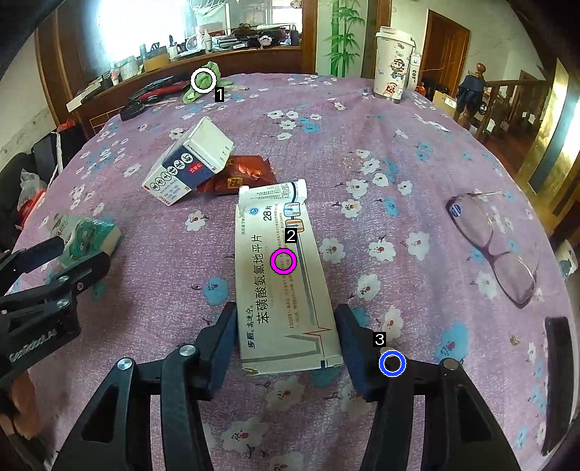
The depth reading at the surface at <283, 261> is 13.5 cm.
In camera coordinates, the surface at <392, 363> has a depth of 6.7 cm.
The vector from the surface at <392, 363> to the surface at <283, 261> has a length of 8.7 cm.
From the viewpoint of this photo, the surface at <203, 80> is 37.7 cm away.
